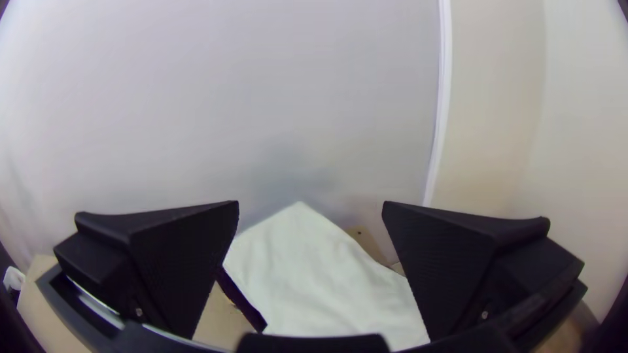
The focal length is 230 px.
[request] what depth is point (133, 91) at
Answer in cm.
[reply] It's 30.0 cm away.
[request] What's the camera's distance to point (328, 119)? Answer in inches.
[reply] Approximately 17.3 in.
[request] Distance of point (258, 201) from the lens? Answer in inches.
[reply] The camera is 18.5 in from point (258, 201).
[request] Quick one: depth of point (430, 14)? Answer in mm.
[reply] That's 401 mm.
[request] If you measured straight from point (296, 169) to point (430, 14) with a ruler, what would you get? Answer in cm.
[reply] Around 47.4 cm.
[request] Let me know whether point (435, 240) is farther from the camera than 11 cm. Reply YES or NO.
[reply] NO
